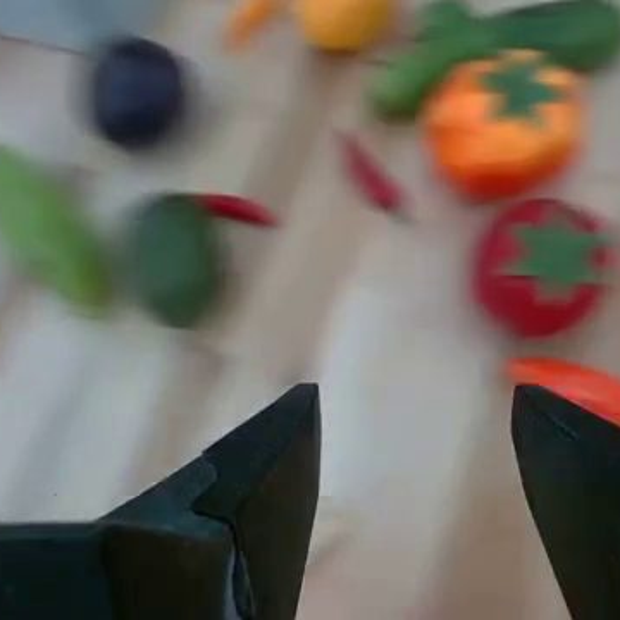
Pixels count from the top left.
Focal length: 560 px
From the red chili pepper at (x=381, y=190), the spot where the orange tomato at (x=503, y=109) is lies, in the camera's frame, 5.9 centimetres to the right, 2.9 centimetres up and 4.9 centimetres back.
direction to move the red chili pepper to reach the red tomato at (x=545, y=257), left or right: right
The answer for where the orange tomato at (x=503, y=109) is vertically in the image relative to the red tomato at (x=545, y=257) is up.
